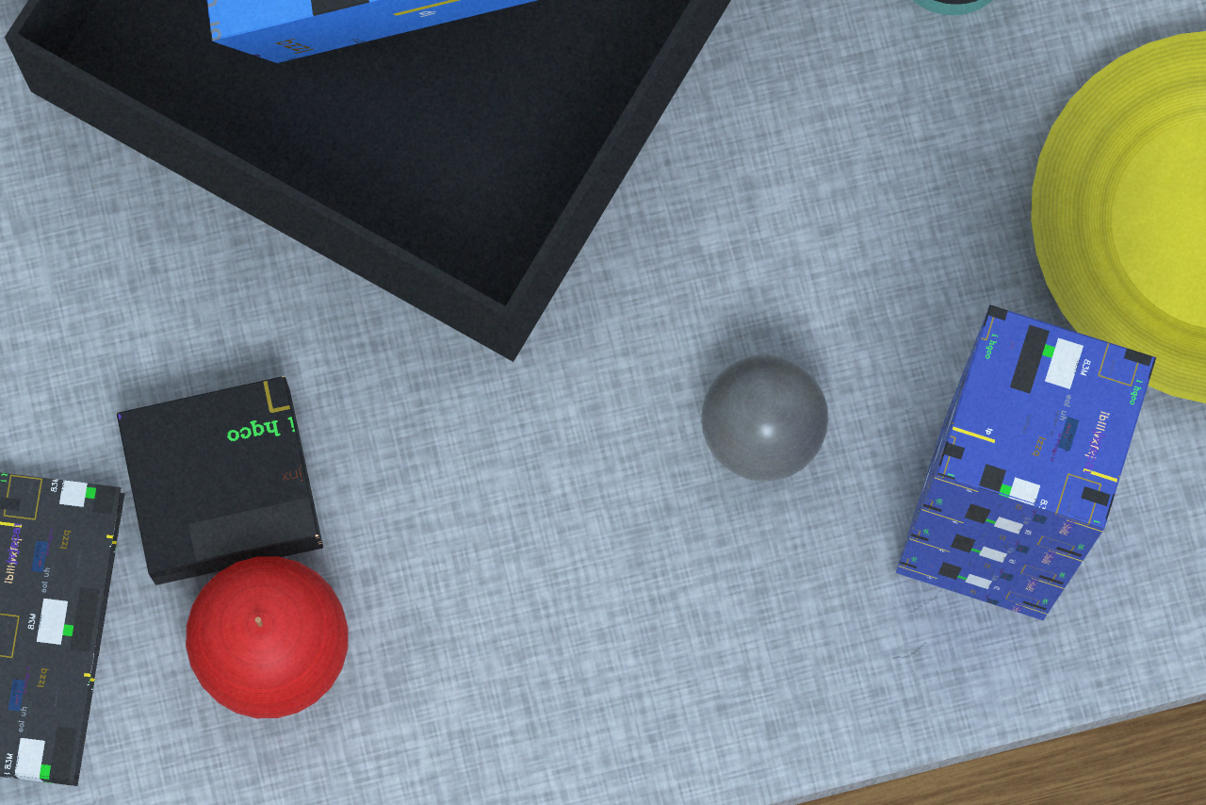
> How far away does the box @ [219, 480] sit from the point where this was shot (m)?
I'd say 1.58m.
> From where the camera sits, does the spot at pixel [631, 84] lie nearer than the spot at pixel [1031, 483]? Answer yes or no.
No.
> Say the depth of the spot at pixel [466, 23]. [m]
It's roughly 1.65m from the lens.
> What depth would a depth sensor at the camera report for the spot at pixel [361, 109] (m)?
It's about 1.64m away.
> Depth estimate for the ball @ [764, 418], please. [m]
It's roughly 1.55m from the lens.
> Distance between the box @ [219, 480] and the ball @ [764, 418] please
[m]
Close to 0.24m.
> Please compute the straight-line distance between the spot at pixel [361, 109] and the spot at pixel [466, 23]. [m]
The distance is about 0.06m.
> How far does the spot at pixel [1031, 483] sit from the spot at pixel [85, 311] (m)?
approx 0.47m
